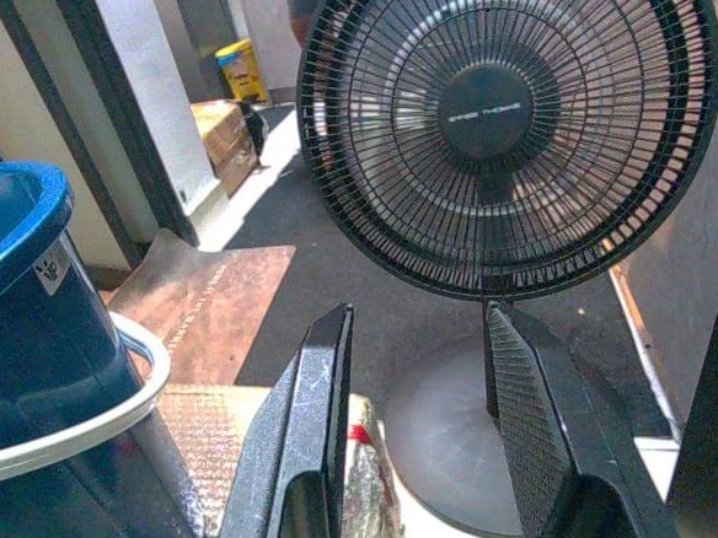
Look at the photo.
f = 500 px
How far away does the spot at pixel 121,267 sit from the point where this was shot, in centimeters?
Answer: Around 114.8 cm.
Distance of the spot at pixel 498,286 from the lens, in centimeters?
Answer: Somewhere near 47.4 cm.
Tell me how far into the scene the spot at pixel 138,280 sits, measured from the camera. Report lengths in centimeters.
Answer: Estimated at 113.6 cm.
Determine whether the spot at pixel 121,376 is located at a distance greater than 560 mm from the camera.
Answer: no
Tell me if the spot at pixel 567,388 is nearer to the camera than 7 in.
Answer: yes
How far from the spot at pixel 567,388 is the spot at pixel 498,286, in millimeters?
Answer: Estimated: 407 mm.
